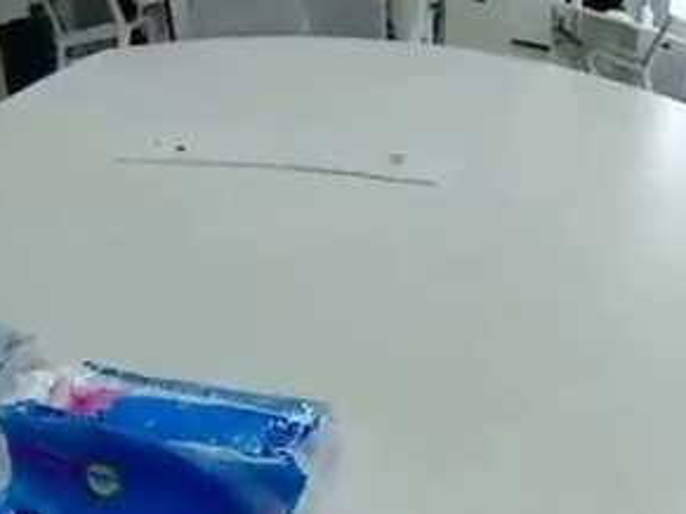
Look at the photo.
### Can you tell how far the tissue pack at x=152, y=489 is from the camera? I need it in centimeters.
About 15.2 cm.

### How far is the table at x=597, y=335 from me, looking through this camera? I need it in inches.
About 10.7 in.

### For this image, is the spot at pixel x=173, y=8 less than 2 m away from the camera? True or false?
False.

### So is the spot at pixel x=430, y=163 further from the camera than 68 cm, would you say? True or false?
False.

